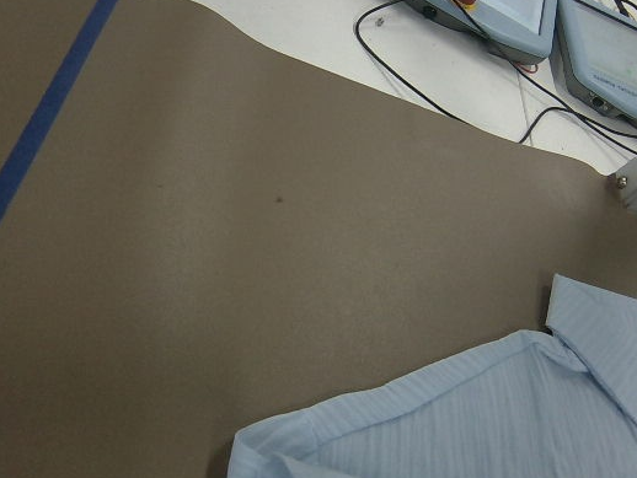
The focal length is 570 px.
[INFO] point (336, 385) observed depth (centimeters): 25.6
[INFO] point (512, 245) to point (336, 385) straight line (centimeters): 15.7
[INFO] point (183, 327) depth (centimeters): 24.2
[INFO] estimated 3D distance, point (226, 124) to point (625, 348) (centimeters): 25.9
[INFO] depth at point (226, 124) (centimeters): 31.3
[INFO] depth to point (512, 245) (centimeters): 35.0
[INFO] Euclidean point (488, 402)–point (130, 412) (centimeters): 16.7
[INFO] point (625, 348) z-depth (centimeters): 33.1
